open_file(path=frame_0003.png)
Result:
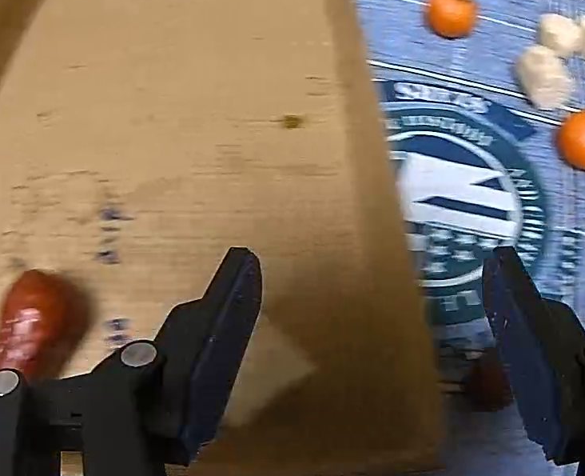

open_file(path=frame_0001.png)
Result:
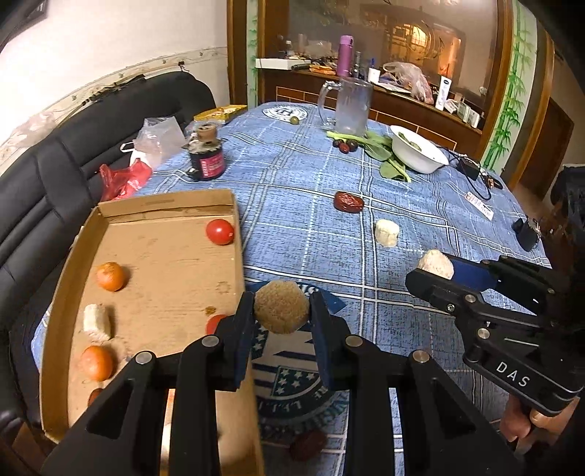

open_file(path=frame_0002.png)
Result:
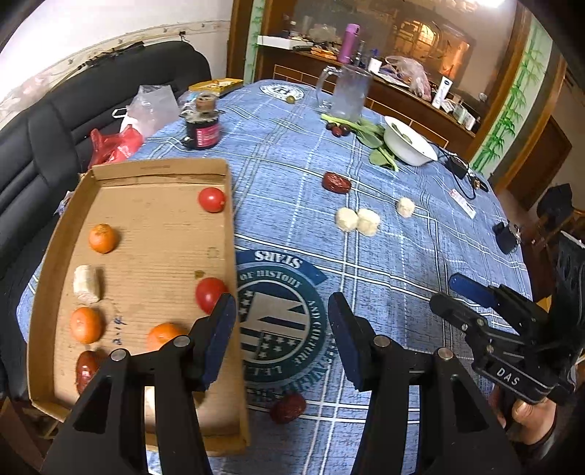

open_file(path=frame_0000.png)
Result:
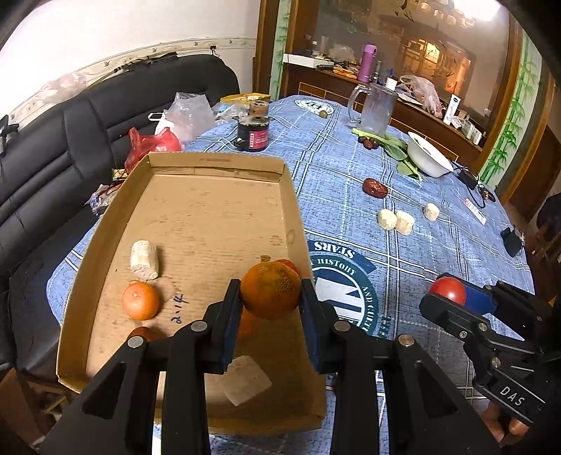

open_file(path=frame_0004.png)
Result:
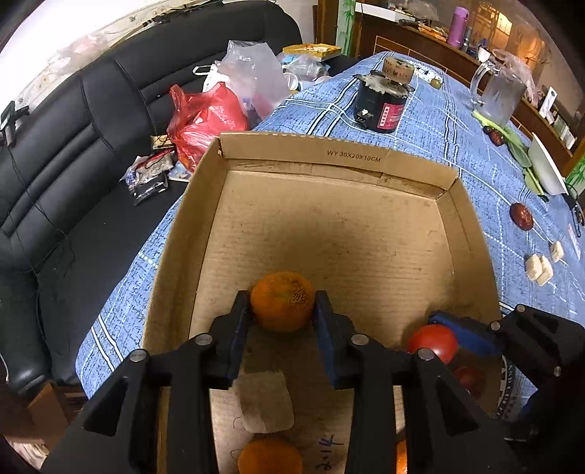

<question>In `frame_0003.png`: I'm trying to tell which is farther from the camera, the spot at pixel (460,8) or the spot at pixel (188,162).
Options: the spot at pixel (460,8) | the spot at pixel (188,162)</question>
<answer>the spot at pixel (460,8)</answer>
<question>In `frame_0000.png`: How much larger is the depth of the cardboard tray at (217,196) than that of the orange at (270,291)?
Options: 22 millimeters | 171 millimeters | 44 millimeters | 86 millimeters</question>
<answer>171 millimeters</answer>
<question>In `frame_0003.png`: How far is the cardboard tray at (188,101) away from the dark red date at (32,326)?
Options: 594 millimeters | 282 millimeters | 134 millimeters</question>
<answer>134 millimeters</answer>
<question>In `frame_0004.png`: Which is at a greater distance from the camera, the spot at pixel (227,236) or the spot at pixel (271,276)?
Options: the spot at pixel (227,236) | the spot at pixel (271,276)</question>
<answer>the spot at pixel (227,236)</answer>
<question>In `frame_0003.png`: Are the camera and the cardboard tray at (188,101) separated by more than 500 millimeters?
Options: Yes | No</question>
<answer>No</answer>
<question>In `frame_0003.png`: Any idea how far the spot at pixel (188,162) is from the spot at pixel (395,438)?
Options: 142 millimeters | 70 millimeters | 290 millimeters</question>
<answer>142 millimeters</answer>
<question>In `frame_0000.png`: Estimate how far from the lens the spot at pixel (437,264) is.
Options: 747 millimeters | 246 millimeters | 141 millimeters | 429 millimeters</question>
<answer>246 millimeters</answer>
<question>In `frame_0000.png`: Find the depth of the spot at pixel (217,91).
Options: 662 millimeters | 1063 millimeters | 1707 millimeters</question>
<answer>1063 millimeters</answer>
